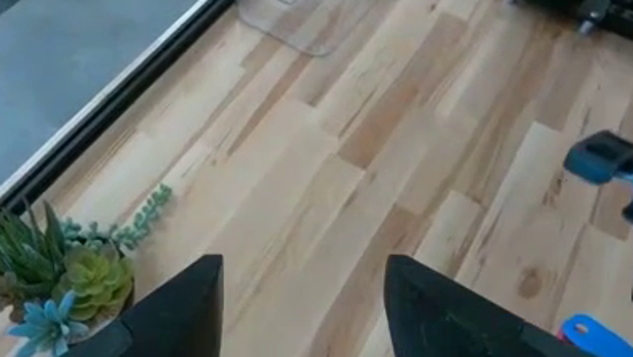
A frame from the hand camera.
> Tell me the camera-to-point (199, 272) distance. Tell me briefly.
It's 9.3cm away.
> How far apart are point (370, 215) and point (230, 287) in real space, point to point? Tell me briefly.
Looks like 16.4cm.
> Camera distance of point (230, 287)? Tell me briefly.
About 49.4cm.
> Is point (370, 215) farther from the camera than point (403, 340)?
yes
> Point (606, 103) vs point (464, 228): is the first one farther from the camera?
yes
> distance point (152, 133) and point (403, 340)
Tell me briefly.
It comes to 52.8cm.
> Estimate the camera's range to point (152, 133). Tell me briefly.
57.7cm or so.
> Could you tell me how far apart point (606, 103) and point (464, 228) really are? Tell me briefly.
I get 27.0cm.
